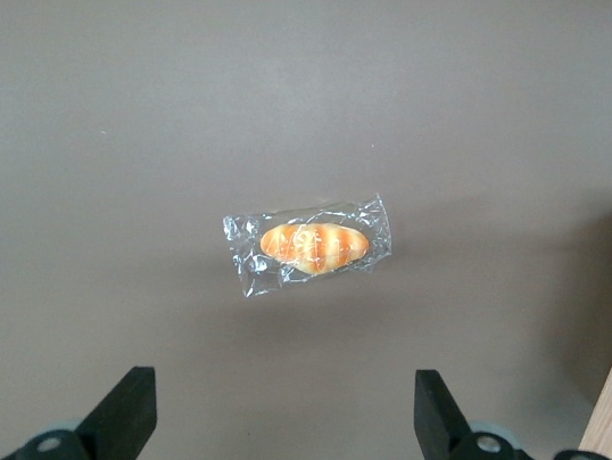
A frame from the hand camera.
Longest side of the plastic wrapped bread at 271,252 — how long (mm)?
203 millimeters
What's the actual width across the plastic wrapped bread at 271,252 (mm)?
86 millimeters
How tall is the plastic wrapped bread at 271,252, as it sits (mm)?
25 millimeters
